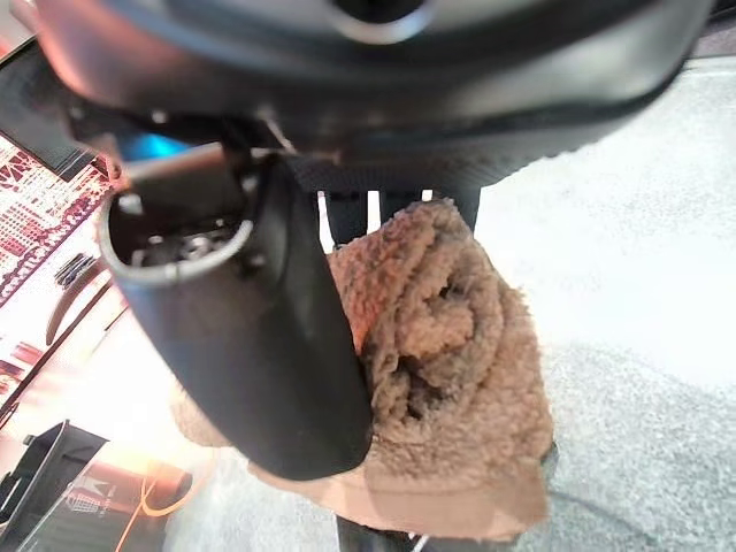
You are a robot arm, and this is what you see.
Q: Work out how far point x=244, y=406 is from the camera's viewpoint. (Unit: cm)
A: About 7.8 cm.
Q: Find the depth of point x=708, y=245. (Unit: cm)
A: It's 47.2 cm away.
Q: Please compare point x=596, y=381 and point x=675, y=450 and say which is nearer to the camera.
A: Point x=675, y=450, it seems.
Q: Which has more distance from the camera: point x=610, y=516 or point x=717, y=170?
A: Point x=717, y=170 is more distant.
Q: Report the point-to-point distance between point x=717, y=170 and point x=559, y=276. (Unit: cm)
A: Around 27.9 cm, point to point.
